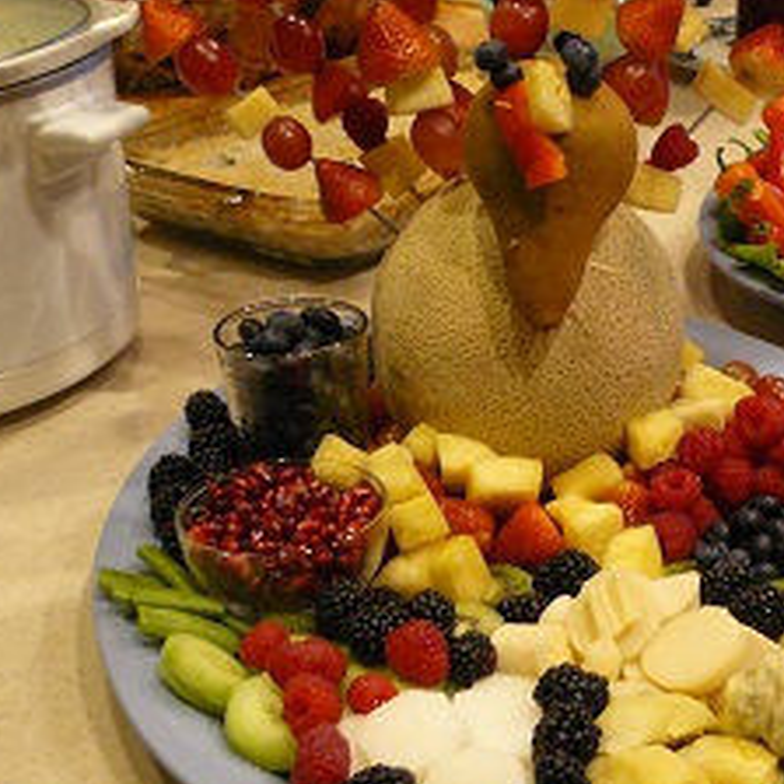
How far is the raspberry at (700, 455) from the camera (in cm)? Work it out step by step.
Endpoints: (716, 429), (691, 472)
Actual size ≈ 2.3 cm
Size in pixels = √((716 - 691)² + (472 - 429)²) = 50 px
Focal length ≈ 1750 px
Depth = focal length · actual size / size in pixels = 1750 · 2.3 / 50 = 80.5 cm
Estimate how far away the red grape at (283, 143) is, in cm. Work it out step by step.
Endpoints: (286, 115), (286, 171)
Actual size ≈ 2.7 cm
Size in pixels = 171 - 115 = 56 px
Depth = focal length · actual size / size in pixels = 1750 · 2.7 / 56 = 84.4 cm
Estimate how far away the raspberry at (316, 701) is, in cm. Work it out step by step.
Endpoints: (303, 672), (303, 734)
Actual size ≈ 2.3 cm
Size in pixels = 734 - 672 = 62 px
Depth = focal length · actual size / size in pixels = 1750 · 2.3 / 62 = 64.9 cm
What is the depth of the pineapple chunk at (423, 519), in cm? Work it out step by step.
Endpoints: (390, 533), (443, 513)
Actual size ≈ 2.4 cm
Size in pixels = √((443 - 390)² + (533 - 513)²) = 57 px
Depth = focal length · actual size / size in pixels = 1750 · 2.4 / 57 = 73.7 cm
